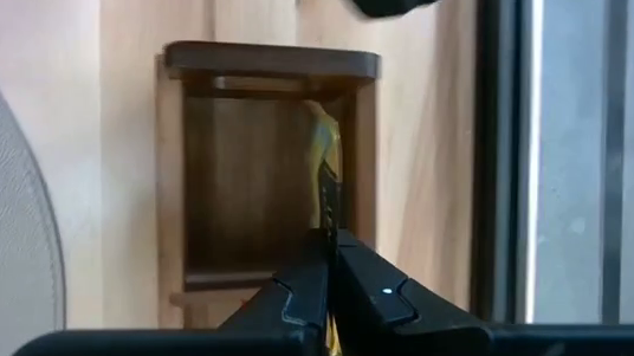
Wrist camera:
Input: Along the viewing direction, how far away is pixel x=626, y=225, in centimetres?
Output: 133.0 cm
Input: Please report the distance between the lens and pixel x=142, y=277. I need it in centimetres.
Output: 17.0 cm
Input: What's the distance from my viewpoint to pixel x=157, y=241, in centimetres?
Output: 17.2 cm
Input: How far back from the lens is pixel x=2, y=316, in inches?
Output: 6.1 in
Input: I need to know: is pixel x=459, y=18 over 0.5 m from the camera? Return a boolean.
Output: false
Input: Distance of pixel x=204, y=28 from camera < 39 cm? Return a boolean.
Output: true
